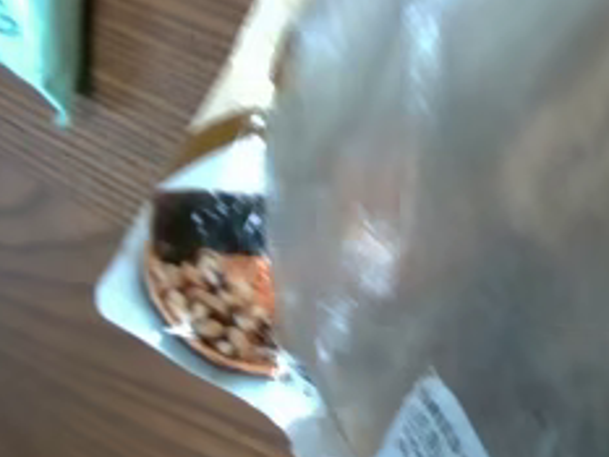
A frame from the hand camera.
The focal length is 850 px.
Question: Is the spot at pixel (461, 84) located more distant from the camera compared to the spot at pixel (152, 22)? Reply YES or NO.
Answer: NO

Question: Is the spot at pixel (11, 312) located more distant from the camera compared to the spot at pixel (152, 103)? Reply YES or NO.
Answer: YES

Question: Is the spot at pixel (1, 90) located more distant from the camera compared to the spot at pixel (576, 223)? Reply YES or NO.
Answer: YES

Question: The spot at pixel (19, 134) — depth in mm? Leave out the unit.
Answer: 249

Question: Can you measure the spot at pixel (19, 134) to the spot at pixel (152, 103) in mm? Leave out the unit.
Answer: 62

Question: How far are the spot at pixel (461, 84) and the spot at pixel (1, 90) from each other in mm? Leave out the unit.
Answer: 181

Question: What's the as-the-crow-flies distance from the spot at pixel (152, 22) to the spot at pixel (576, 223) in mm? Leave out the unit.
Answer: 131

